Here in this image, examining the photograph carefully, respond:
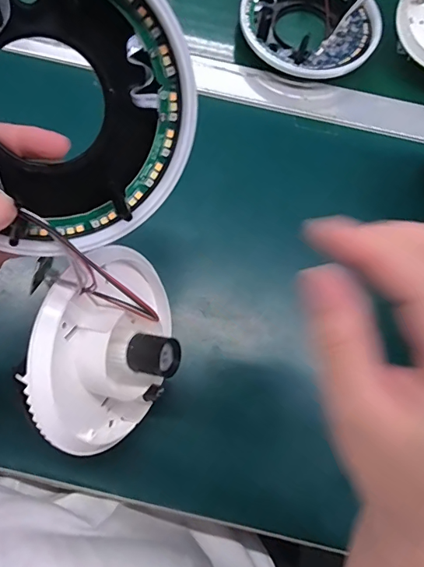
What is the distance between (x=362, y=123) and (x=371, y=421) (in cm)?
33.3

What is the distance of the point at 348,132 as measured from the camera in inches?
16.08

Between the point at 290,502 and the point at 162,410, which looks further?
the point at 162,410

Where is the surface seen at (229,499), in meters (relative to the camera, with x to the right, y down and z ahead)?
(0.013, 0.163, 0.343)

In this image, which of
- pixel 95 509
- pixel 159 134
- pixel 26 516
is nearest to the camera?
pixel 159 134

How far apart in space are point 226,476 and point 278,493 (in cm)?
4.1

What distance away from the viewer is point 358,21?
1.430 feet

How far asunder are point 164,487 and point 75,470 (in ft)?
0.236

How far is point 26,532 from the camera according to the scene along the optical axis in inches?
9.88

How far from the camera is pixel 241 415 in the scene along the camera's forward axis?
36.5cm

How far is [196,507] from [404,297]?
266 mm

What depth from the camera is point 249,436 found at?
0.358 metres

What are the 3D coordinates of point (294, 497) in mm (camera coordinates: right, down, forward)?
(59, 154, 330)

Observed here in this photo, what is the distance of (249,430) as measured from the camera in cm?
36.0

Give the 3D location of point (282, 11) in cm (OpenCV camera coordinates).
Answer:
(7.2, -28.0, 44.4)

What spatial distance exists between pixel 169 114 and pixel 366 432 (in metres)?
0.162

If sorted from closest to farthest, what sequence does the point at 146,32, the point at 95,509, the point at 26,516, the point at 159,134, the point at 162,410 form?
1. the point at 146,32
2. the point at 159,134
3. the point at 26,516
4. the point at 95,509
5. the point at 162,410

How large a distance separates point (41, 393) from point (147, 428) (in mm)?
152

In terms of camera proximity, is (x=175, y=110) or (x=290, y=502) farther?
(x=290, y=502)

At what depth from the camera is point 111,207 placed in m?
0.221

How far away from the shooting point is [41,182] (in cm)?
21.3

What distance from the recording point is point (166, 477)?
35.7 centimetres

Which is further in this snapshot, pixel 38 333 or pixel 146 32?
pixel 38 333
